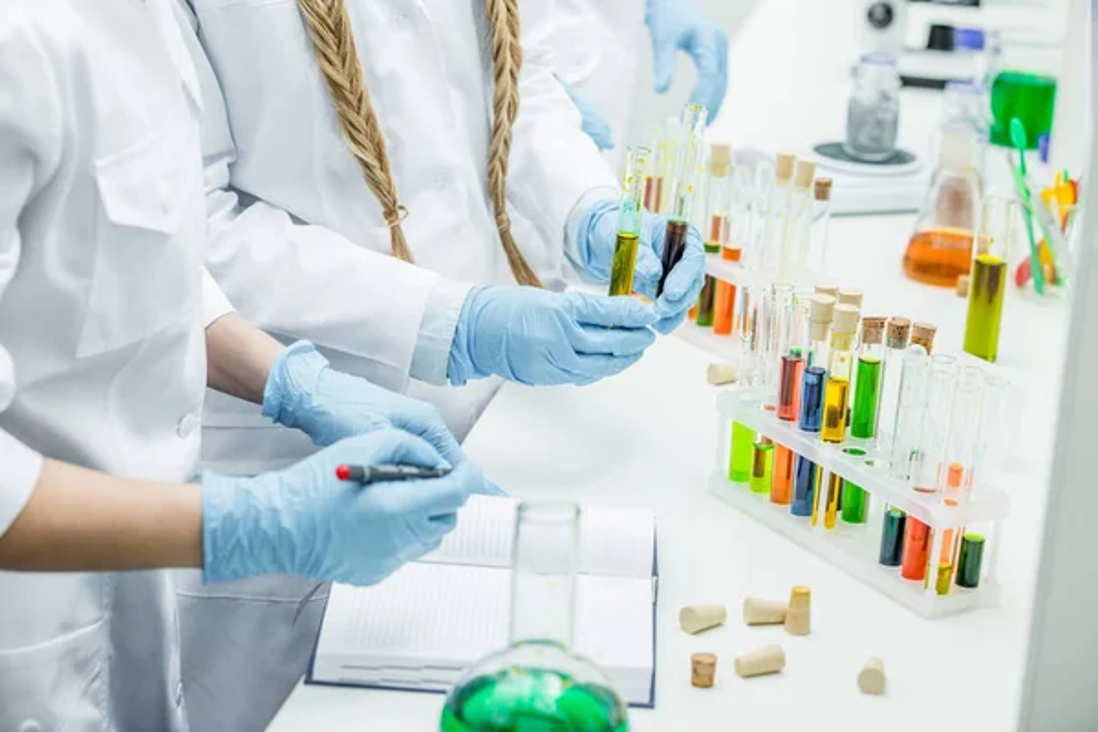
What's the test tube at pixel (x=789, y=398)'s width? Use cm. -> roughly 1.4 cm
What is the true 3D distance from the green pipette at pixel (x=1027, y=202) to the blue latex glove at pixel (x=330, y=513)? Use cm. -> roughly 78.9 cm
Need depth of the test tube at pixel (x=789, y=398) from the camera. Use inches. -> roughly 56.7 in
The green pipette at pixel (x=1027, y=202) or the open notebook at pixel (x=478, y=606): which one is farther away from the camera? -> the green pipette
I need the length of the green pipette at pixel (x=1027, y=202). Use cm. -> roughly 15.3 cm
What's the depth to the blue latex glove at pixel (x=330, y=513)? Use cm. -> roughly 126.2 cm
